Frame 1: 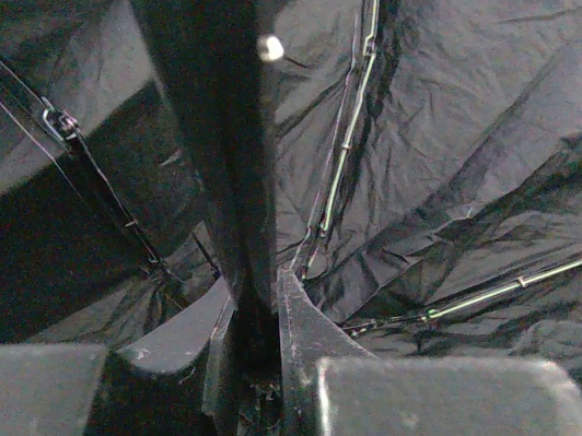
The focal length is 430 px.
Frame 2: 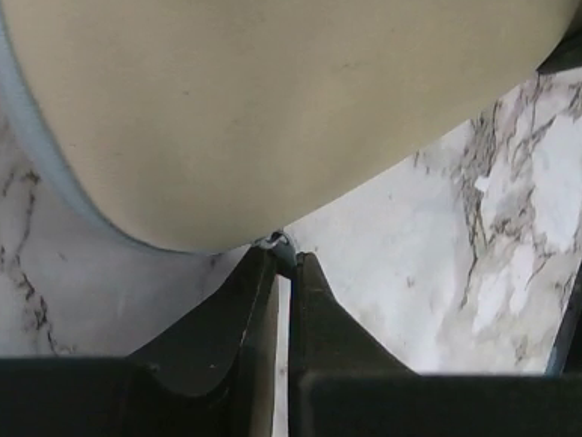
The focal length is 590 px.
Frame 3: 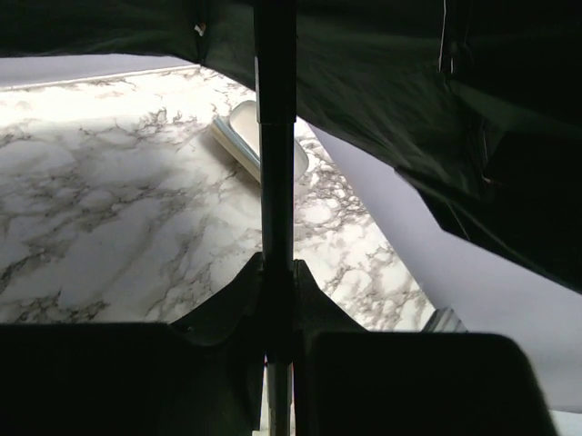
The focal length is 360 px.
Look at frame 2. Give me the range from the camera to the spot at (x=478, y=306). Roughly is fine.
21 cm
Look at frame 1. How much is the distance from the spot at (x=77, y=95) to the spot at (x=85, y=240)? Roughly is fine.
11 cm
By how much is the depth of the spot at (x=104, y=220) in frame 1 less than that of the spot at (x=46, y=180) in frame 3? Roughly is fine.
15 cm
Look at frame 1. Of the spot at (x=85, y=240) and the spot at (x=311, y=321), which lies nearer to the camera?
the spot at (x=311, y=321)
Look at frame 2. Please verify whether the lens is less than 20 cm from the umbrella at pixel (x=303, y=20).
yes
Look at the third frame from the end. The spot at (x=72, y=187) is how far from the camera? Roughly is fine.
31 cm
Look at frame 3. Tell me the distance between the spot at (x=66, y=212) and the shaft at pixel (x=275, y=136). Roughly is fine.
47 cm
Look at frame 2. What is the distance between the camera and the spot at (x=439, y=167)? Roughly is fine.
20 cm
